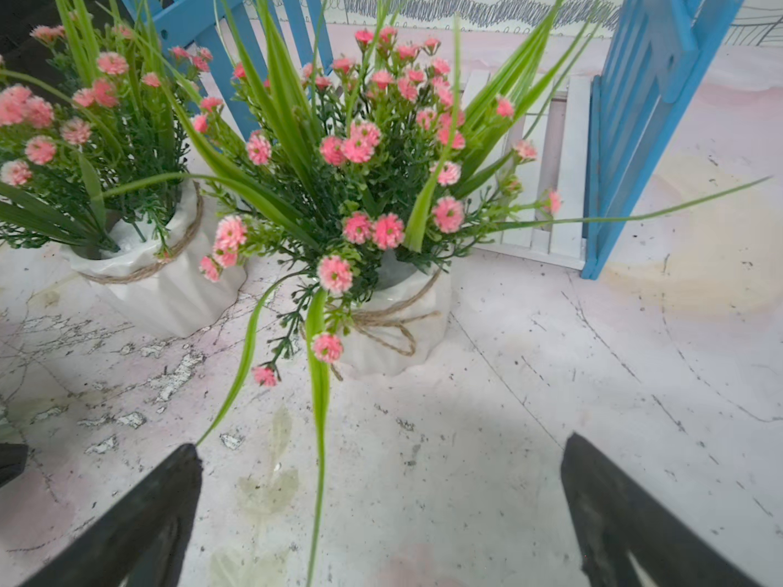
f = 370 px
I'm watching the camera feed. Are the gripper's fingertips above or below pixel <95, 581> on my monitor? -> The gripper's fingertips appear above pixel <95, 581> in the photo.
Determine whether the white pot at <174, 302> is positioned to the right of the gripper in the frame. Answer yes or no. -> no
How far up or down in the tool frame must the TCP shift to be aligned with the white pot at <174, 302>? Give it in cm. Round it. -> Move the gripper 5 cm down.
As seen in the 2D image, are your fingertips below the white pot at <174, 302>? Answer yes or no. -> Yes.
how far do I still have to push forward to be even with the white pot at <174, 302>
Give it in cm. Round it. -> About 14 cm along the axis.
